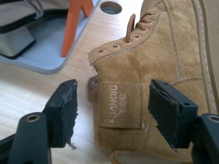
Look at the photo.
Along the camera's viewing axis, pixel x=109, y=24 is 0.299 m out.
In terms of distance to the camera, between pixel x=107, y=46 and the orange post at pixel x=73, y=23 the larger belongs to the orange post at pixel x=73, y=23.
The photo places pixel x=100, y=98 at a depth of 0.123 m.
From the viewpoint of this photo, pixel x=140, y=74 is 0.135 m away.
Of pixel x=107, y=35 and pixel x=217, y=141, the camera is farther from pixel x=107, y=35.
